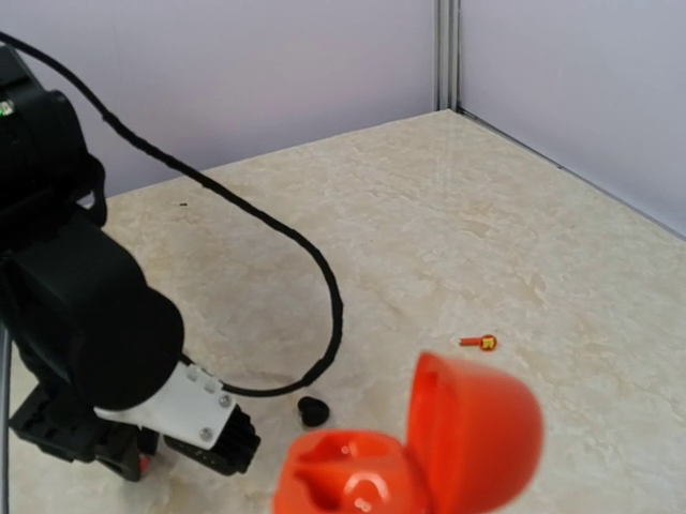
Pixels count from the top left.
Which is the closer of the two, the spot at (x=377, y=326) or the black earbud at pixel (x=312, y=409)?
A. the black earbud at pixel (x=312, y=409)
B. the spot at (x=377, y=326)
A
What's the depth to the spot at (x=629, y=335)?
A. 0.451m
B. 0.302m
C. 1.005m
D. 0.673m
A
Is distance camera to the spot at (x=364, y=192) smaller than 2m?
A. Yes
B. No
A
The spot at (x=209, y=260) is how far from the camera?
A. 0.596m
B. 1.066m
A
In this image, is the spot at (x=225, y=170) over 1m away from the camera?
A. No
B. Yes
A
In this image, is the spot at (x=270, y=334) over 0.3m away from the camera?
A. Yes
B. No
A
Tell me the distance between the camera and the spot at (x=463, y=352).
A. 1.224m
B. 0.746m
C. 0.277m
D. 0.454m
D
